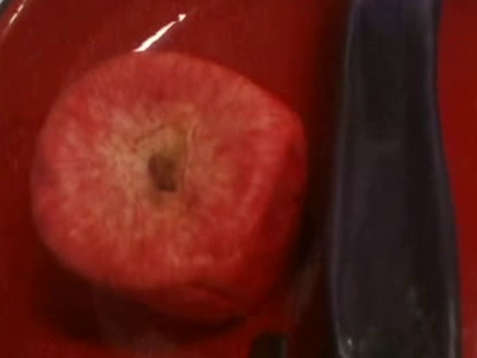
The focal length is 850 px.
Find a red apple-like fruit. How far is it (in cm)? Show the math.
Location: (170, 170)
Opposite edges: (47, 119), (293, 240)
Size in the image = sqrt((293 - 47)^2 + (240 - 119)^2) = 274 px
True size ≈ 7.3 cm
Distance from the camera = focal length * true size / size in the image = 850 * 7.3 / 274 = 22.6 cm
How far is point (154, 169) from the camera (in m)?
0.219
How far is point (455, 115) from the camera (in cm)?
28.6
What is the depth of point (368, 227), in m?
0.229
